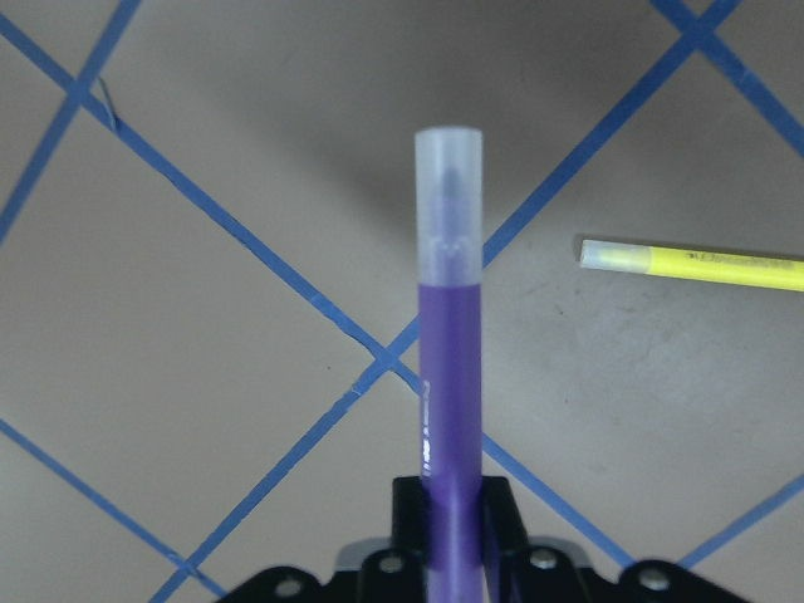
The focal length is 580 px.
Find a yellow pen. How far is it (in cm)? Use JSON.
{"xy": [774, 273], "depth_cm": 30.7}
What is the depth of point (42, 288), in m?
0.382
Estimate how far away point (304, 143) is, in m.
0.331
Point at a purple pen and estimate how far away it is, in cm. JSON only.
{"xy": [447, 151], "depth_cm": 13.1}
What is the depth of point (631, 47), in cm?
29.5
